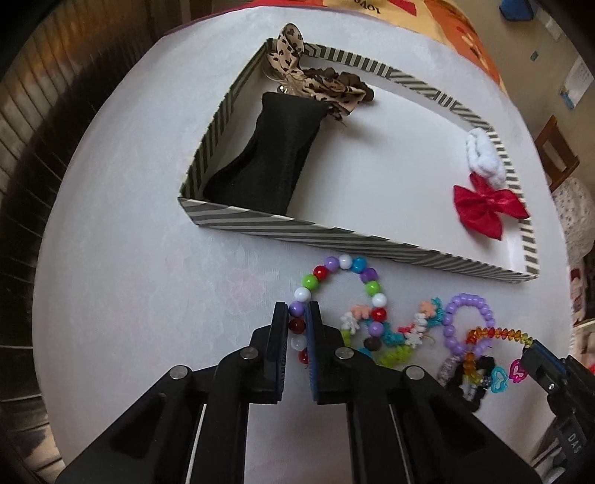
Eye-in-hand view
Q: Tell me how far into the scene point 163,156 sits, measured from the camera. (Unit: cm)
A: 14.9
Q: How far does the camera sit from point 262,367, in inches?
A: 2.9
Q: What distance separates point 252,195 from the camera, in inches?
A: 4.9
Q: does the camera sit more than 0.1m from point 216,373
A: Nope.
